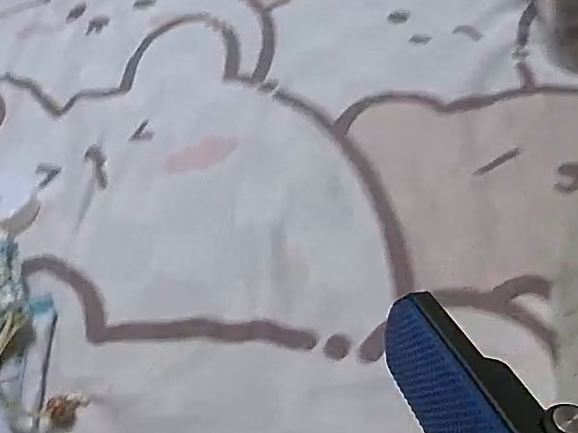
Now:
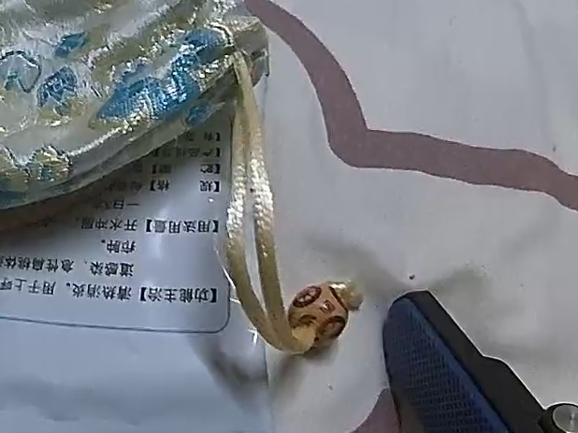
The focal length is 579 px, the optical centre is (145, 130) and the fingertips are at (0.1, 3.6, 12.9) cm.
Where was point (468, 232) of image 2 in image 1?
[145, 367]
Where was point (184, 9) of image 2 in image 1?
out of view
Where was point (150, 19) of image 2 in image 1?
out of view
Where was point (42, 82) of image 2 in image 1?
out of view
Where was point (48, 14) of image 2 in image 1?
out of view
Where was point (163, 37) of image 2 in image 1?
out of view
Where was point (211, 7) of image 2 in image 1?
[1, 293]
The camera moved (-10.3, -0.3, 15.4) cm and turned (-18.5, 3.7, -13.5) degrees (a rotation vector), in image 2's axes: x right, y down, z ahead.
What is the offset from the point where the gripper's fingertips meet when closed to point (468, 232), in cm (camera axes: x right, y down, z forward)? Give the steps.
Match in image 1: (145, 367)
Lens distortion: too large to triangulate
Estimated depth ≈ 11.4 cm
Right of the camera ≈ 7.2 cm
Down from the camera ≈ 2.3 cm
From the fingertips = (right, down, depth) − fingertips = (7.2, 2.3, 11.4) − (0.1, 3.6, 12.9) = (7.1, -1.3, -1.5) cm
Between the fingers? no
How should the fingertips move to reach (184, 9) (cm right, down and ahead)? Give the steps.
Match in image 1: out of view, so can't triangulate
Estimated depth ≈ 11.1 cm
Right of the camera = (x − centre x) × depth / focal length = (184 − 145) × 11.1 / 579 = 0.7 cm
Down from the camera = (y − centre y) × depth / focal length = (9 − 130) × 11.1 / 579 = -2.3 cm
From the fingertips = (right, down, depth) − fingertips = (0.7, -2.3, 11.1) − (0.1, 3.6, 12.9) = (0.6, -5.9, -1.8) cm
Between the fingers? no
